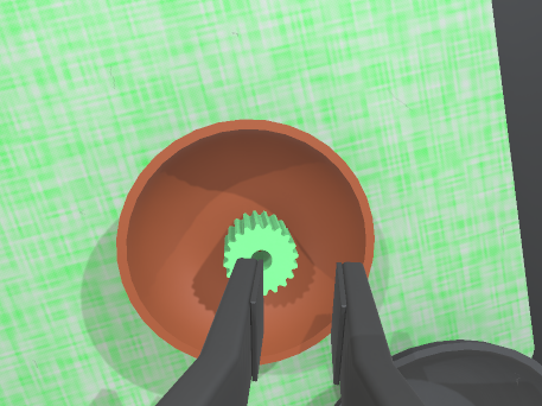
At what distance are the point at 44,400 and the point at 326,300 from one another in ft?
0.38

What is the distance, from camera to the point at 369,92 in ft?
0.52

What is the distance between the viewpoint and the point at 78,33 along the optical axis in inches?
5.78

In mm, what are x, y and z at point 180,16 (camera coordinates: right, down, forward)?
(-30, -64, 148)

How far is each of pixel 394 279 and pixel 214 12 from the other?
123 millimetres

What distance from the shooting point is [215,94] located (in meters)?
0.15

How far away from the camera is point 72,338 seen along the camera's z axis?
16.9cm

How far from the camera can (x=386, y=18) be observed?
0.505 feet

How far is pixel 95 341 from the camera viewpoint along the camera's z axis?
170mm

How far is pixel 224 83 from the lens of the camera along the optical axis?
15.4 cm

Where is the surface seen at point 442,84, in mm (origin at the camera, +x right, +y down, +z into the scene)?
(66, -45, 161)

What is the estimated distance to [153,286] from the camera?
0.15 meters

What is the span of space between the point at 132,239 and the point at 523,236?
0.514ft

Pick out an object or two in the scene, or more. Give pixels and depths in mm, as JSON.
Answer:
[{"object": "gear", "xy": [262, 241], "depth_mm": 142}, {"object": "bowl", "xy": [209, 202], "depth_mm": 158}]
